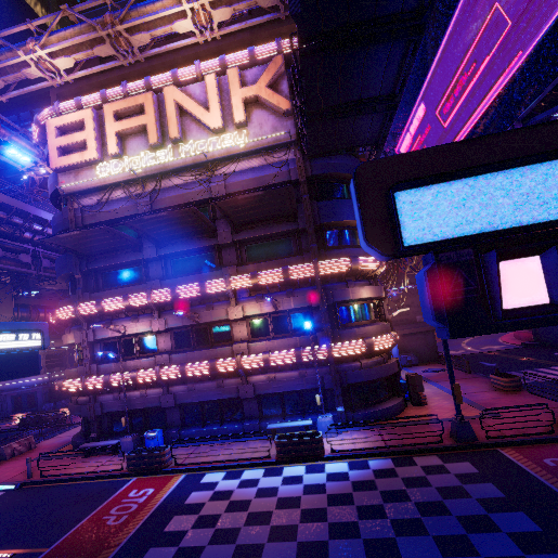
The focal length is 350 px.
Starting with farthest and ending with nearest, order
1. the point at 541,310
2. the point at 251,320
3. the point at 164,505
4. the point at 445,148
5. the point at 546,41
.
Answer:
the point at 251,320, the point at 164,505, the point at 546,41, the point at 445,148, the point at 541,310

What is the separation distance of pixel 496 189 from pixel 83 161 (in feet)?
78.8

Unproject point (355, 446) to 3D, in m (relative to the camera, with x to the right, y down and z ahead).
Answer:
(3.56, 7.89, 15.98)

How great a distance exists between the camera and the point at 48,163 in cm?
2549

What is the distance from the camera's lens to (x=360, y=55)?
13967 millimetres

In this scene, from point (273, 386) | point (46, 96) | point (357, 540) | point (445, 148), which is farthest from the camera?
point (46, 96)

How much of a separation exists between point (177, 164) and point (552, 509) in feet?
73.9

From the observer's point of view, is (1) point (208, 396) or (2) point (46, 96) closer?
(1) point (208, 396)

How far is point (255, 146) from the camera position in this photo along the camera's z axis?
20917mm

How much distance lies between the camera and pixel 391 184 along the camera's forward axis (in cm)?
320

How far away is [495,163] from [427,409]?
20910 millimetres

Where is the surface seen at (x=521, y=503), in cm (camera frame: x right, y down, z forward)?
(714, 667, 1033)

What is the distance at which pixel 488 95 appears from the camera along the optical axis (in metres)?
11.0

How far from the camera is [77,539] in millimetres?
10930

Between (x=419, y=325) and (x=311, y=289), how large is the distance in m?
24.4

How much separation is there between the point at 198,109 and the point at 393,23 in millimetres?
11947

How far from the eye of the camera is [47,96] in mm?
66948

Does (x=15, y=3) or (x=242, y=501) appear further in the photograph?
(x=15, y=3)

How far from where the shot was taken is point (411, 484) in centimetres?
1218

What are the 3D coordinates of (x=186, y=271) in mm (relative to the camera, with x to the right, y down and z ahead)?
(-6033, -431, 22226)

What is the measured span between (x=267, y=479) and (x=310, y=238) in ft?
42.1

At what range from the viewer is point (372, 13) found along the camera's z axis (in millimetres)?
12218

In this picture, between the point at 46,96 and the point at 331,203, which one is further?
the point at 46,96
